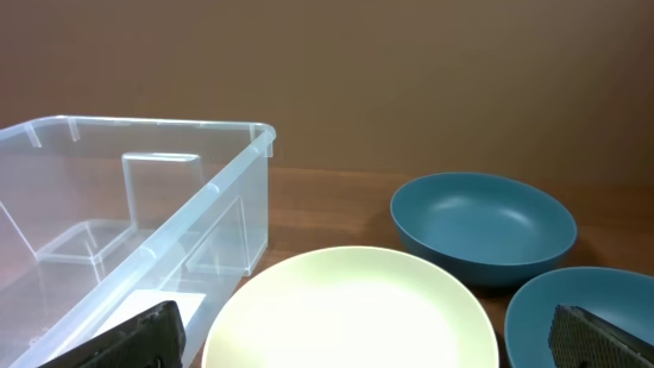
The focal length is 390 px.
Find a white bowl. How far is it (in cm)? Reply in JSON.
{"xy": [352, 323], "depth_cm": 34.3}
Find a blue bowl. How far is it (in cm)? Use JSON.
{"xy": [482, 224], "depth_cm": 49.2}
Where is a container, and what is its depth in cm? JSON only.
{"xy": [133, 193], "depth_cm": 45.7}
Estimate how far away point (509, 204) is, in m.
0.503
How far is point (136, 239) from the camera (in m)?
0.450
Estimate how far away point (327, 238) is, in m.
0.464
